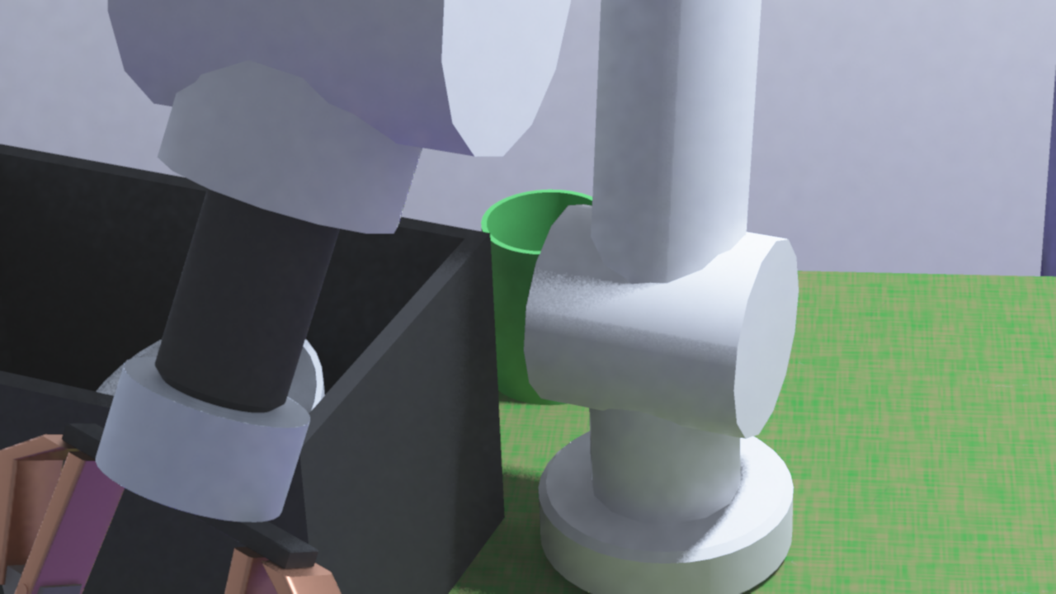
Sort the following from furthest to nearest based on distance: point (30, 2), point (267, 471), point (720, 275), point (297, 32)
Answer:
point (30, 2) > point (720, 275) > point (267, 471) > point (297, 32)

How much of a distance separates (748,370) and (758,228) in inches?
26.73

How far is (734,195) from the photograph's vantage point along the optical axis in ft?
4.021

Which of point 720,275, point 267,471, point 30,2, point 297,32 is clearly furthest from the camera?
point 30,2

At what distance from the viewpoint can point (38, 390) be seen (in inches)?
45.95

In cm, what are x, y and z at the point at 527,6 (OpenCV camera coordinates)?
(0.0, -8.6, 77.2)

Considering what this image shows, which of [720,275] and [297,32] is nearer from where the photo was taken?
[297,32]

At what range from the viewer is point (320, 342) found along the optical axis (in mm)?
1342

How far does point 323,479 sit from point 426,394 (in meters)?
0.104

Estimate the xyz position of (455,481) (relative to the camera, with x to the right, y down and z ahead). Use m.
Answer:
(-0.036, 0.091, 1.290)

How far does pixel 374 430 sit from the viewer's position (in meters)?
1.188

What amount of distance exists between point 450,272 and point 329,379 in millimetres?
138

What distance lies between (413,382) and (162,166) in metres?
0.759

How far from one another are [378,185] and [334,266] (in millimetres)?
552

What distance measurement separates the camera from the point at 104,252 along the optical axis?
1.371 metres

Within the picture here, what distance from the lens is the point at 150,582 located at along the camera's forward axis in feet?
3.929

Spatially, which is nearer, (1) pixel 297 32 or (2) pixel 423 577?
(1) pixel 297 32

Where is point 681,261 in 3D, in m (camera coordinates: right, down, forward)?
(0.072, -0.016, 1.225)

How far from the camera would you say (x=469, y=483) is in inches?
51.51

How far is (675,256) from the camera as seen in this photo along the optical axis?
1224mm

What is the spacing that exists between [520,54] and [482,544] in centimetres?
59.9

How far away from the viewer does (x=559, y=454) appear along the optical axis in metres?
1.348
